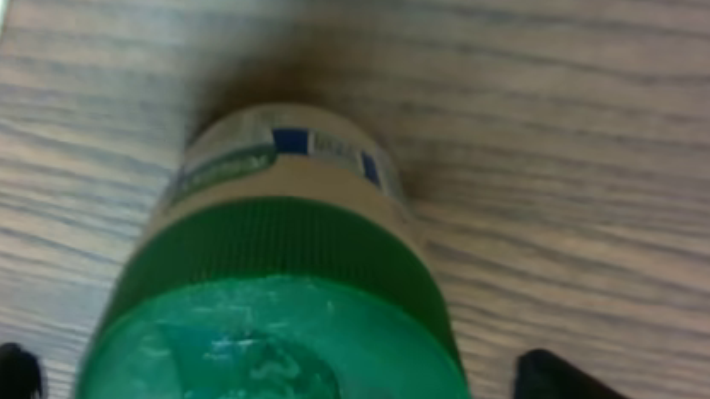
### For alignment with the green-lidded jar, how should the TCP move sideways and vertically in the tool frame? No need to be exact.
0 cm to the left, then 1 cm up

